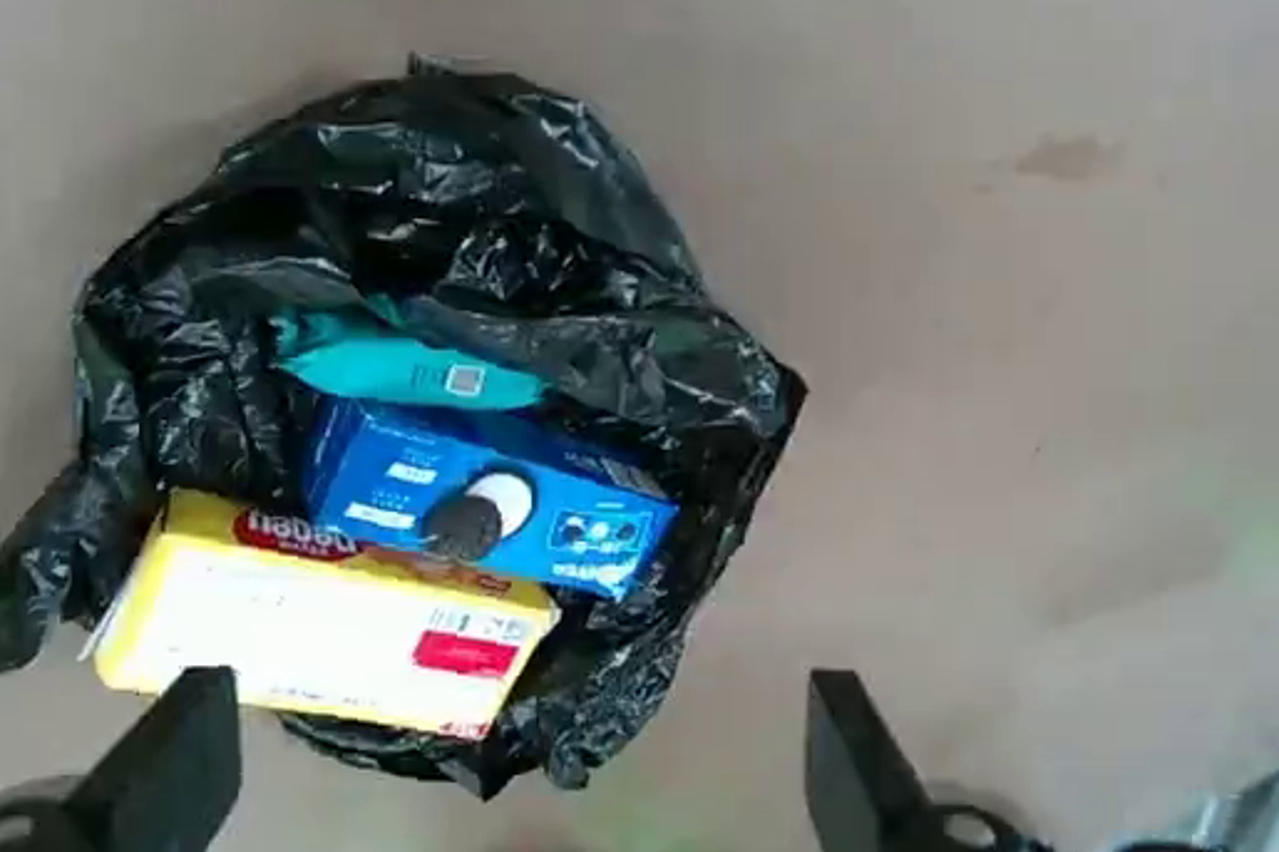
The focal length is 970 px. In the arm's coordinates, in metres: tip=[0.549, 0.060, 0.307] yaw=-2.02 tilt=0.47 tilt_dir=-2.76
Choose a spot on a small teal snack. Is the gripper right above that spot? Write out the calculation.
Small teal snack: pixel (346, 356)
Where the gripper would land: (352, 278)
Gap right in the picture: about -0.001 m
Gap up in the picture: about -0.051 m
Picture right, in the arm's axes = (cos(yaw), sin(yaw)) = (cos(-2.02), sin(-2.02)) = (-0.434, -0.901)
Picture up, in the arm's axes = (-sin(yaw), cos(yaw)) = (0.901, -0.434)
Move = gap right * picture right + gap up * picture up = -0.001 * (-0.434, -0.901) + (-0.051) * (0.901, -0.434) = (-0.046, 0.023) m
New position = tip + move = (0.549, 0.060) + (-0.046, 0.023) = (0.503, 0.083) m
Distance to move = sqrt((-0.046)^2 + 0.023^2) = 0.051 m
Lined up (within 0.02 m)? 0.051 >= 0.02, so no
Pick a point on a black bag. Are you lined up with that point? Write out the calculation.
Black bag: pixel (473, 202)
Where the gripper would land: (352, 278)
Gap right in the picture: about 0.049 m
Gap up in the picture: about 0.018 m
Picture right, in the arm's axes = (cos(yaw), sin(yaw)) = (cos(-2.02), sin(-2.02)) = (-0.434, -0.901)
Picture up, in the arm's axes = (-sin(yaw), cos(yaw)) = (0.901, -0.434)
Move = gap right * picture right + gap up * picture up = 0.049 * (-0.434, -0.901) + 0.018 * (0.901, -0.434) = (-0.005, -0.052) m
New position = tip + move = (0.549, 0.060) + (-0.005, -0.052) = (0.544, 0.008) m
Distance to move = sqrt((-0.005)^2 + (-0.052)^2) = 0.052 m
Lined up (within 0.02 m)? 0.052 >= 0.02, so no
